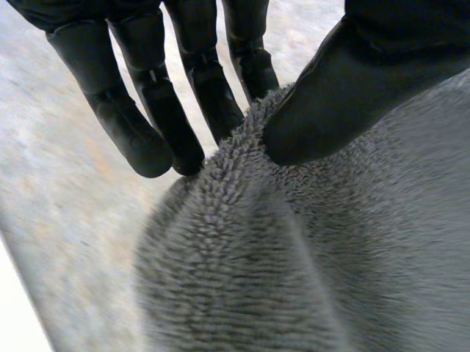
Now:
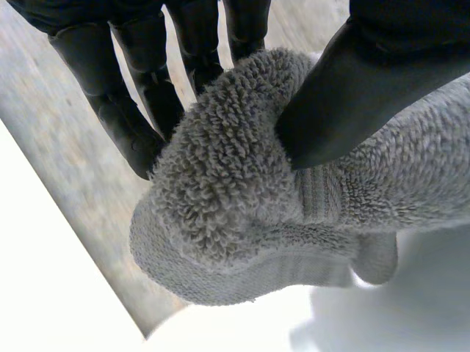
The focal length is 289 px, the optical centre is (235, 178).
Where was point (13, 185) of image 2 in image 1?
[14, 341]
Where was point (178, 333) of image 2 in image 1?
out of view
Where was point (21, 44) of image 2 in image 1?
[46, 189]
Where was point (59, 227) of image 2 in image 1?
out of view
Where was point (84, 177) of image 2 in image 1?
[93, 324]
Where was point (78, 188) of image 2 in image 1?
[84, 337]
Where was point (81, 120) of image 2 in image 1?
[95, 262]
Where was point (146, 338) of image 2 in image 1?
out of view
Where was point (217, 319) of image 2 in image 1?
out of view
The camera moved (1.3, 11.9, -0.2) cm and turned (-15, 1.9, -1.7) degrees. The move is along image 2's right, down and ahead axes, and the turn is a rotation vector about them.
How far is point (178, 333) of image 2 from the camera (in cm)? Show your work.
In image 1: out of view, so can't triangulate
Estimated depth ≈ 51.0 cm
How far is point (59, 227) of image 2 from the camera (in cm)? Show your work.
In image 1: out of view, so can't triangulate
Estimated depth ≈ 54.1 cm
